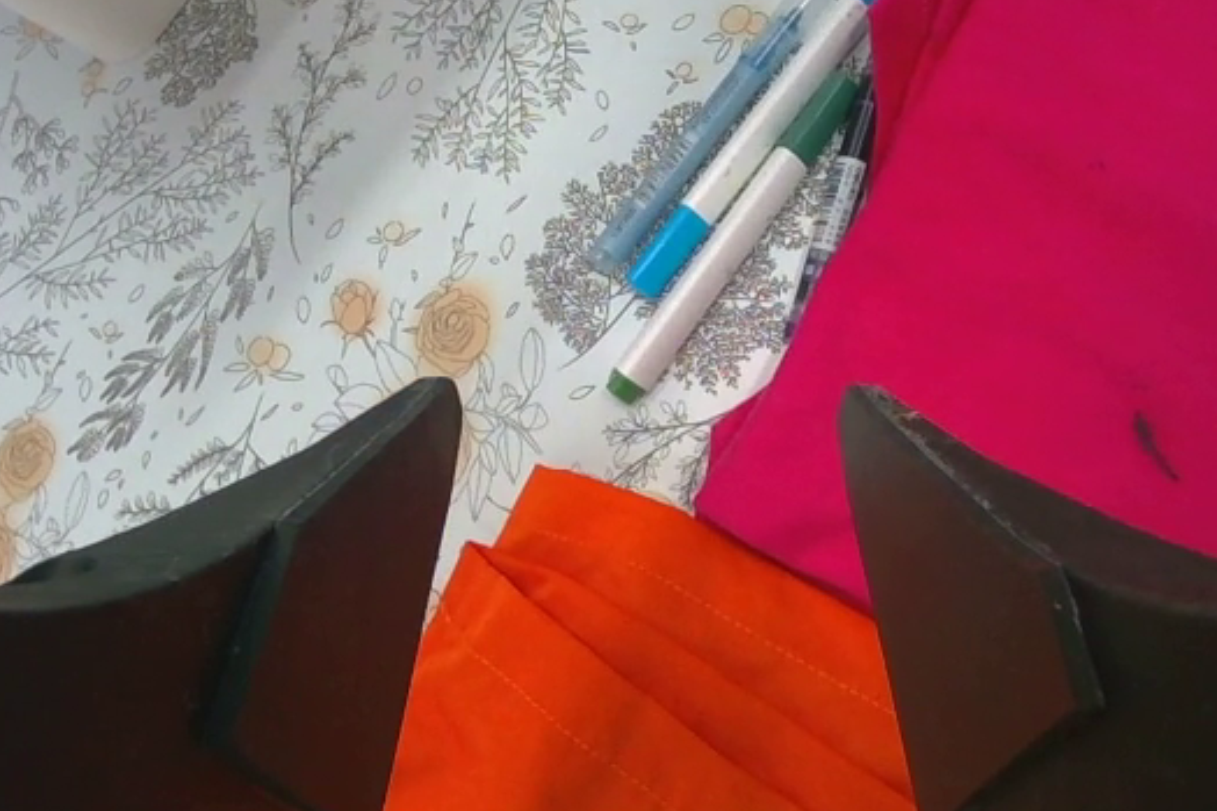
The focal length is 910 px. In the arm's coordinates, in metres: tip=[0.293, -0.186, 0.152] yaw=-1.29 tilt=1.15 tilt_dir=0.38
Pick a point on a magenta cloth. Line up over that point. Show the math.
Magenta cloth: pixel (1125, 261)
Spot straight below the gripper: (739, 458)
Error right in the image ≈ 0.106 m
Error up in the image ≈ 0.051 m
Image right, in the arm's axes = (cos(yaw), sin(yaw)) = (cos(-1.29), sin(-1.29)) = (0.277, -0.961)
Image up, in the arm's axes = (-sin(yaw), cos(yaw)) = (0.961, 0.277)
Move = error right × image right + error up × image up = 0.106 × (0.277, -0.961) + 0.051 × (0.961, 0.277) = (0.078, -0.088) m
Goal = tip + move = (0.293, -0.186) + (0.078, -0.088) = (0.371, -0.274) m
Length of the move = √(0.078² + (-0.088)²) = 0.118 m
Lined up already (within 0.02 m)? 0.118 ≥ 0.02, so no
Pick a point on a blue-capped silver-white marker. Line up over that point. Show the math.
Blue-capped silver-white marker: pixel (837, 33)
Spot straight below the gripper: (739, 458)
Error right in the image ≈ 0.033 m
Error up in the image ≈ 0.134 m
Image right, in the arm's axes = (cos(yaw), sin(yaw)) = (cos(-1.29), sin(-1.29)) = (0.277, -0.961)
Image up, in the arm's axes = (-sin(yaw), cos(yaw)) = (0.961, 0.277)
Move = error right × image right + error up × image up = 0.033 × (0.277, -0.961) + 0.134 × (0.961, 0.277) = (0.138, 0.005) m
Goal = tip + move = (0.293, -0.186) + (0.138, 0.005) = (0.431, -0.181) m
Length of the move = √(0.138² + 0.005²) = 0.138 m
Lined up already (within 0.02 m)? 0.138 ≥ 0.02, so no
